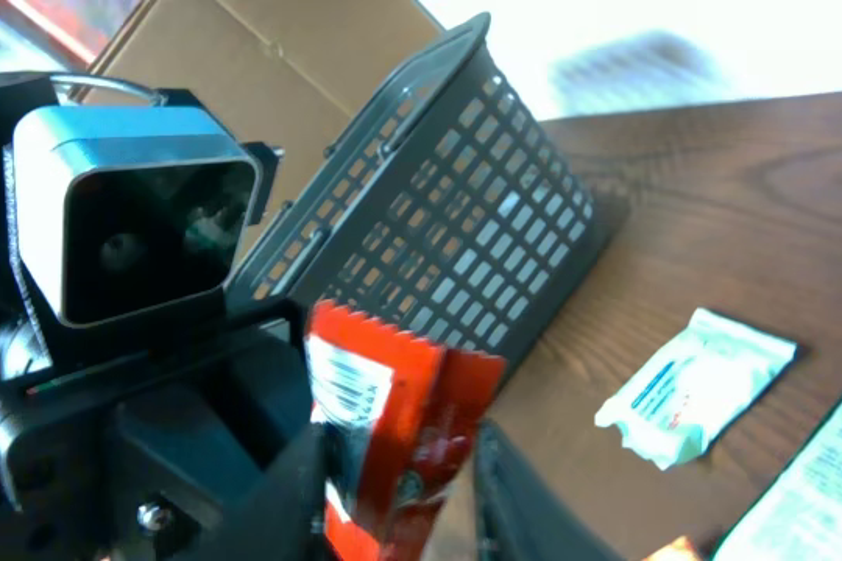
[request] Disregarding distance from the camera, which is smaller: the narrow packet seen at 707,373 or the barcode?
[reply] the barcode
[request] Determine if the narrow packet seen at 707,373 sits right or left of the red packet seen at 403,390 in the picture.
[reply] right
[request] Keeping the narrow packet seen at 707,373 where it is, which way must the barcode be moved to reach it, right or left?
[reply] right
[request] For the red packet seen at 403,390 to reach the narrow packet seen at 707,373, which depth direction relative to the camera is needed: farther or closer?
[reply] farther
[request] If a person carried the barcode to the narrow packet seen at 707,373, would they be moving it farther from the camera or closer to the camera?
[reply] farther
